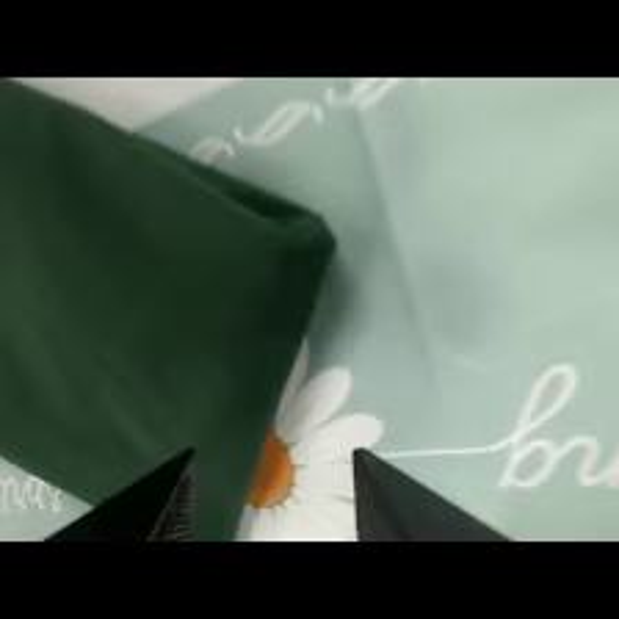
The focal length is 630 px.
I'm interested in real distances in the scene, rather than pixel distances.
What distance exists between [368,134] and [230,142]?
0.167 ft

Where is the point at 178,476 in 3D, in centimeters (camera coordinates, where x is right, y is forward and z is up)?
(-2.4, 17.0, -3.6)

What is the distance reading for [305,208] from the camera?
0.695 feet

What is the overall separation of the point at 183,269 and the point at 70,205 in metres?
0.059

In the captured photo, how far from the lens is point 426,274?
19.7cm

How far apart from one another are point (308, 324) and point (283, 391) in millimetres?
29

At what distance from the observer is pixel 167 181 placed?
22.9 centimetres

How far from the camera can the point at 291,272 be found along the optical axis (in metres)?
0.214

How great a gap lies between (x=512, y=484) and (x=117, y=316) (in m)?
0.161

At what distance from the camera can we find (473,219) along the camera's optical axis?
0.185 metres

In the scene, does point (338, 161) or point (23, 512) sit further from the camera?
point (23, 512)

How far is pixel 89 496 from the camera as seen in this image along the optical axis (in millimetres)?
313

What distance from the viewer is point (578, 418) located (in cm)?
18.5

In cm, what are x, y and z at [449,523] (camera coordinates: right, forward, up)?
(4.0, 14.1, -4.0)

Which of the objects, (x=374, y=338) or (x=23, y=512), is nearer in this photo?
(x=374, y=338)

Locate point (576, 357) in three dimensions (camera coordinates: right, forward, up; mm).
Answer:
(87, 180, -4)

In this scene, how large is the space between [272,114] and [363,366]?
0.090 m

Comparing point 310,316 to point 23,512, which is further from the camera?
point 23,512

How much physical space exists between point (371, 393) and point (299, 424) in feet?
0.113

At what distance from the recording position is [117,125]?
241 mm

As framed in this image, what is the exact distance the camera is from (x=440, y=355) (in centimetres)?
20.2
